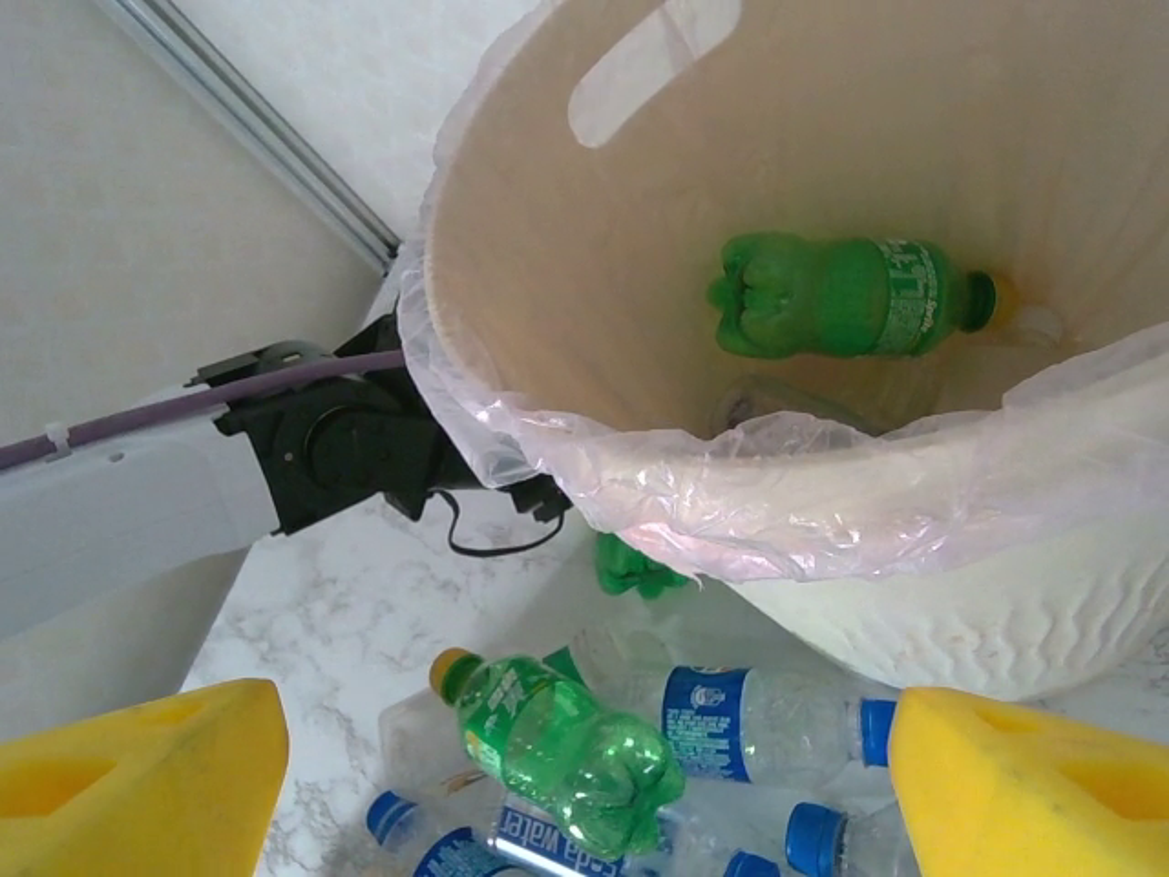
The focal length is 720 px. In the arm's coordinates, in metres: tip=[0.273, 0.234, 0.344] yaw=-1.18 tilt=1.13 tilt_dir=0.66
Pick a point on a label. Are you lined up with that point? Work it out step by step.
Label: pixel (704, 698)
Where the gripper would land if it went straight down: below the image
Error right in the image ≈ -0.081 m
Error up in the image ≈ 0.083 m
Image right, in the arm's axes = (cos(yaw), sin(yaw)) = (cos(-1.18), sin(-1.18)) = (0.381, -0.925)
Image up, in the arm's axes = (-sin(yaw), cos(yaw)) = (0.925, 0.381)
Move = error right * image right + error up * image up = -0.081 * (0.381, -0.925) + 0.083 * (0.925, 0.381) = (0.046, 0.107) m
Target = tip + move = (0.273, 0.234) + (0.046, 0.107) = (0.319, 0.341) m
Length of the move = sqrt(0.046^2 + 0.107^2) = 0.116 m
Lined up (within 0.02 m)? 0.116 >= 0.02, so no
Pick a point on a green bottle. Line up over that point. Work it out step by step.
Green bottle: pixel (853, 296)
Where the gripper would land if it went straight down: below the image
Error right in the image ≈ 0.042 m
Error up in the image ≈ 0.231 m
Image right, in the arm's axes = (cos(yaw), sin(yaw)) = (cos(-1.18), sin(-1.18)) = (0.381, -0.925)
Image up, in the arm's axes = (-sin(yaw), cos(yaw)) = (0.925, 0.381)
Move = error right * image right + error up * image up = 0.042 * (0.381, -0.925) + 0.231 * (0.925, 0.381) = (0.230, 0.049) m
Target = tip + move = (0.273, 0.234) + (0.230, 0.049) = (0.503, 0.283) m
Length of the move = sqrt(0.230^2 + 0.049^2) = 0.235 m
Lined up before the move (within 0.02 m)? 0.235 >= 0.02, so no
